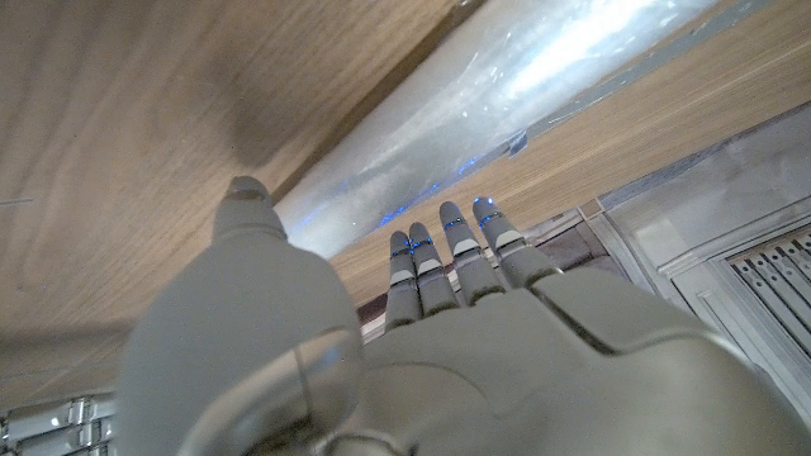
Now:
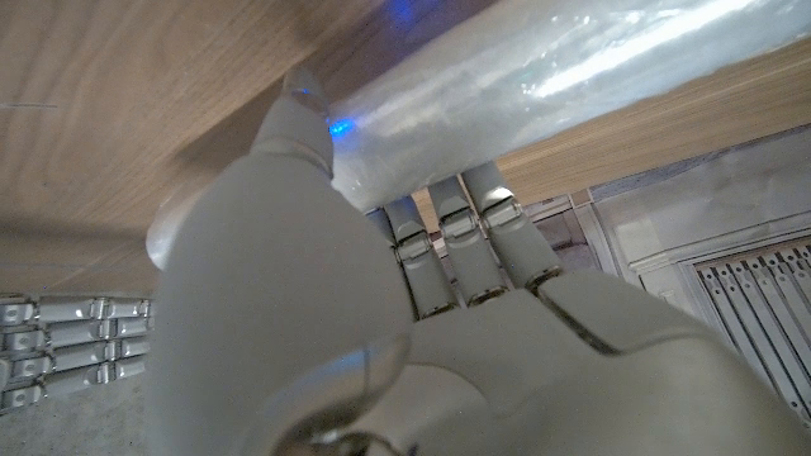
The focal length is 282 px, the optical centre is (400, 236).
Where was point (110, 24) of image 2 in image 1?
[94, 97]
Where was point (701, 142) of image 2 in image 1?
[706, 136]
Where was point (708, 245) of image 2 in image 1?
[736, 236]
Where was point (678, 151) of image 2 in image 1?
[684, 148]
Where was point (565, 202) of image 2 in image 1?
[576, 215]
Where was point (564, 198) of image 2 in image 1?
[574, 211]
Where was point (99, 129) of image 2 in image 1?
[83, 218]
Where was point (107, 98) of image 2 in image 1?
[91, 181]
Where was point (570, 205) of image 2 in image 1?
[582, 218]
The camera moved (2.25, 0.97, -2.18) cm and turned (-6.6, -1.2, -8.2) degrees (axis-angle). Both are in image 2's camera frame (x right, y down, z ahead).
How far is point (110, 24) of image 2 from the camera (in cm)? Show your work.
Same point in image 1: (94, 97)
Lens distortion: small, but non-square pixels can throw off triangulation
Estimated depth ≈ 11.3 cm
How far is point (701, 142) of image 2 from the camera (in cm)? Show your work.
Same point in image 1: (706, 136)
Lens distortion: small
With the camera's turn undone = (706, 136) rotated by (6.6, 1.2, 8.2) degrees = (746, 144)
Shift in x = 746 − 701 = 45 px
Pixels from centre = 746 − 400 = 346 px
Depth = (focal length × move right − pixels from centre × move ahead) / shift = (282 × 2.25 − 346 × (-2.18)) / 45 = (634.5 − (-754.28)) / 45 = 1388.78 / 45 = 30.9 cm
